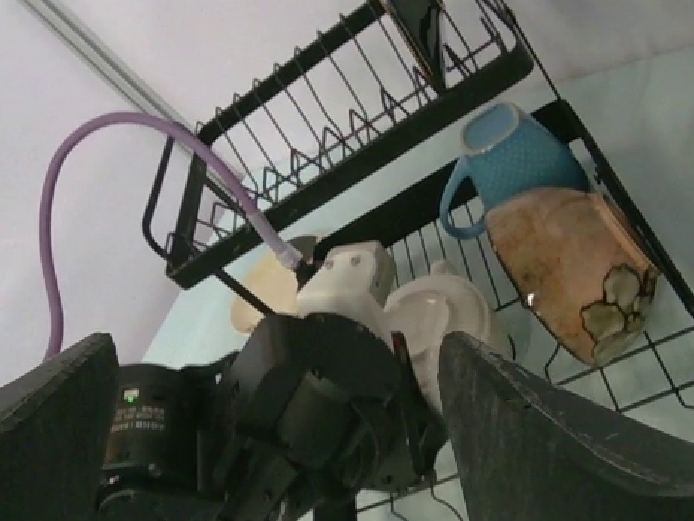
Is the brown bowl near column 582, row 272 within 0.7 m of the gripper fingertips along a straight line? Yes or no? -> yes
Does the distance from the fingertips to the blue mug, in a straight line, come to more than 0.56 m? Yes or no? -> no
